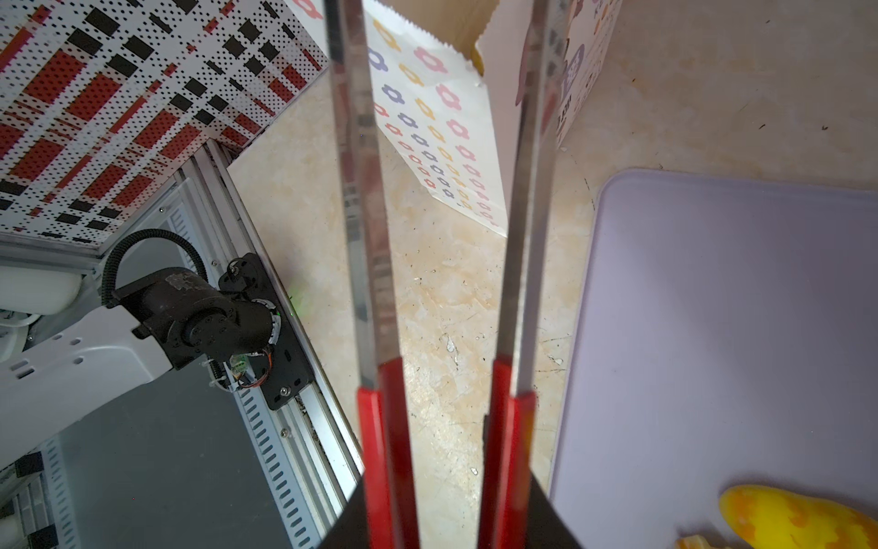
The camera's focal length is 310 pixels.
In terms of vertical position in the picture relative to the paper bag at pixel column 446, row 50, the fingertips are further down.
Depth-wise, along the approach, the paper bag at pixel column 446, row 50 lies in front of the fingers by 6.9 cm.
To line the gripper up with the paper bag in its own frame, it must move 10.3 cm up.
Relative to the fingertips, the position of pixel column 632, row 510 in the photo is lower.
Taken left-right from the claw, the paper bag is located 0.2 cm right.
